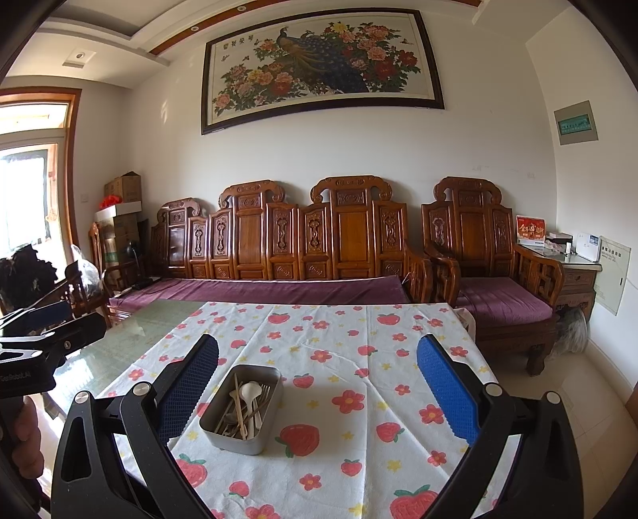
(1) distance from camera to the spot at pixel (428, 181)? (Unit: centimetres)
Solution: I'd say 141.8 cm.
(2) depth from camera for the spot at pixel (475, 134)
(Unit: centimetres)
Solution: The spot at pixel (475, 134) sits about 124.2 cm away.
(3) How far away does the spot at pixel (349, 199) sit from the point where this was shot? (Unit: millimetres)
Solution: Its depth is about 1512 mm.
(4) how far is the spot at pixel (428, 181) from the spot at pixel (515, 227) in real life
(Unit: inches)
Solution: They're about 28.9 in apart.
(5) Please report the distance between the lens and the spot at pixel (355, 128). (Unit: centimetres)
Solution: Somewhere near 141.4 cm.
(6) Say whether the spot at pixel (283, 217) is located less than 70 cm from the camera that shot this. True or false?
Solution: False.
